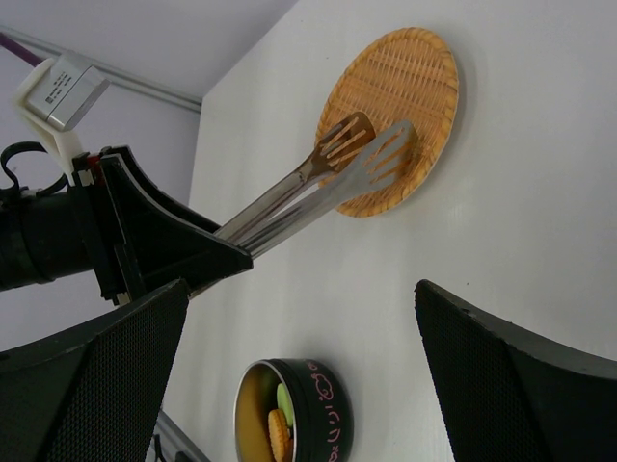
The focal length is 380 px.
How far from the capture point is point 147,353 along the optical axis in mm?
111

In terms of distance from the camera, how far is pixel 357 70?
39.7 centimetres

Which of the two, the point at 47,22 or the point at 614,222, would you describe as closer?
the point at 614,222

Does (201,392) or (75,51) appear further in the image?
(75,51)

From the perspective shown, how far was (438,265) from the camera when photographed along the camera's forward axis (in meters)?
0.30

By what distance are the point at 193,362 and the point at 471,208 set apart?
580 millimetres

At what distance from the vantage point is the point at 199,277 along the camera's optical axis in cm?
26.6

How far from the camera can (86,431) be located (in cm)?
8.1

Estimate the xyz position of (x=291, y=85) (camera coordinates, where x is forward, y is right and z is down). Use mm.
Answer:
(548, -24, -217)

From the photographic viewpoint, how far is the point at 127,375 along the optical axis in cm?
9.9

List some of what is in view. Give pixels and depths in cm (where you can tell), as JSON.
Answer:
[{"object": "lunch box", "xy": [290, 415]}, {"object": "plate", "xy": [424, 87], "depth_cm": 31.9}]

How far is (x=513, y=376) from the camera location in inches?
3.15

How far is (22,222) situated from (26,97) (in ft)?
0.24

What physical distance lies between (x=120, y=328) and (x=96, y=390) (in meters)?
0.02

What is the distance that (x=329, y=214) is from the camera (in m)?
0.42

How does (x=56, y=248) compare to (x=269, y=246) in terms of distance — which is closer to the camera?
(x=56, y=248)

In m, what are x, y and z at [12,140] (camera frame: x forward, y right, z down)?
(0.725, -0.575, -0.183)

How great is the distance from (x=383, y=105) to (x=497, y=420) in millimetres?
327
